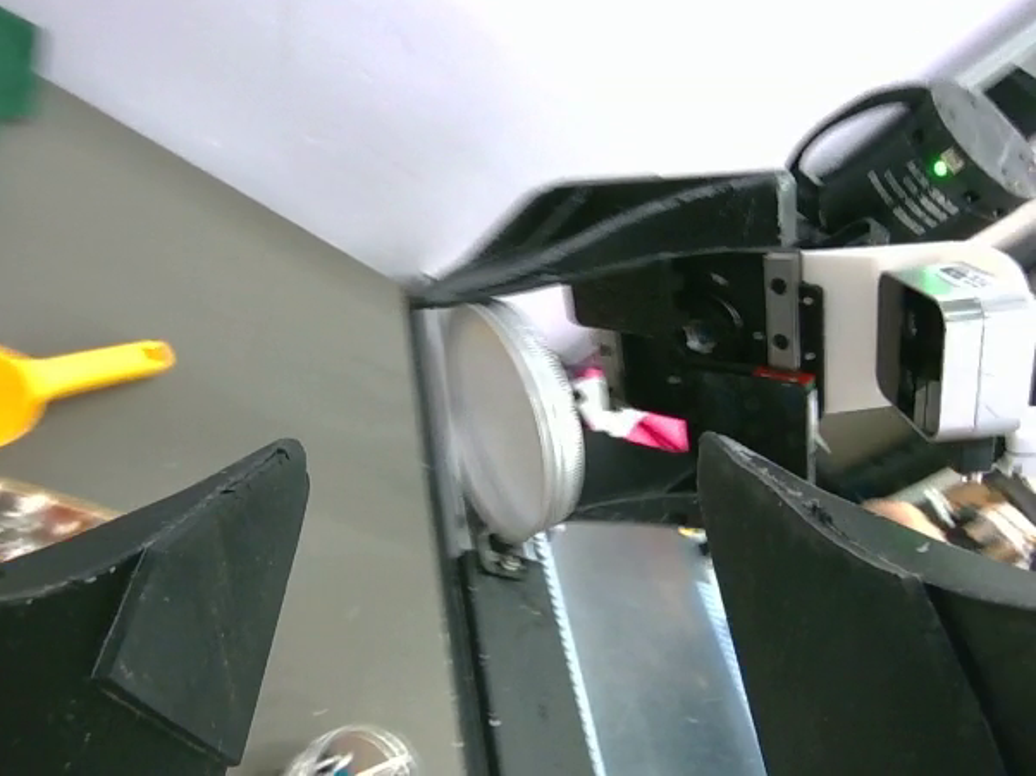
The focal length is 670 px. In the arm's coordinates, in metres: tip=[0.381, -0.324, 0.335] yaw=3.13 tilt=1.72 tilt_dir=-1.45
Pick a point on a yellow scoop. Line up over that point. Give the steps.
Yellow scoop: pixel (21, 389)
Going straight down, the gripper lands: below the image
Error right in the image ≈ -0.112 m
Error up in the image ≈ 0.171 m
Image right, in the arm's axes = (cos(yaw), sin(yaw)) = (cos(3.13), sin(3.13)) = (-1.000, 0.012)
Image up, in the arm's axes = (-sin(yaw), cos(yaw)) = (-0.012, -1.000)
Move = error right · image right + error up · image up = -0.112 · (-1.000, 0.012) + 0.171 · (-0.012, -1.000) = (0.110, -0.172) m
New position = tip + move = (0.381, -0.324) + (0.110, -0.172) = (0.491, -0.496) m
Length of the move = √(0.110² + (-0.172)²) = 0.204 m
Lined up to begin with (within 0.02 m)? 0.204 ≥ 0.02, so no
